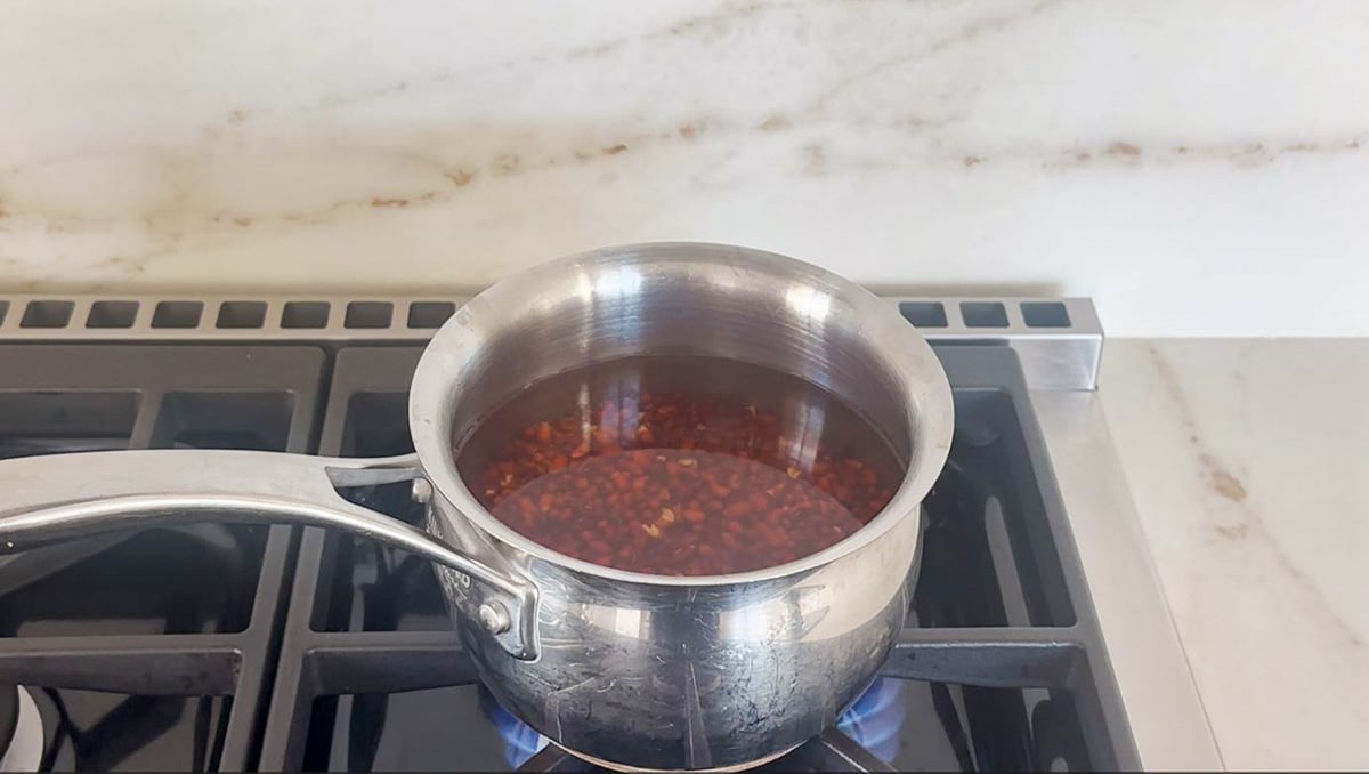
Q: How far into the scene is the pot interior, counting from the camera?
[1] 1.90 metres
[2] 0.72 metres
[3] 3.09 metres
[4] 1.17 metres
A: 2
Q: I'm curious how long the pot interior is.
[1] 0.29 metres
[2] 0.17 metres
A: 2
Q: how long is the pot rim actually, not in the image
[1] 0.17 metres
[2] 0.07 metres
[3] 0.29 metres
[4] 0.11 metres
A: 1
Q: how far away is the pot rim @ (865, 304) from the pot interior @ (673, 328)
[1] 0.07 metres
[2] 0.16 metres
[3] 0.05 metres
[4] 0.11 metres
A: 1
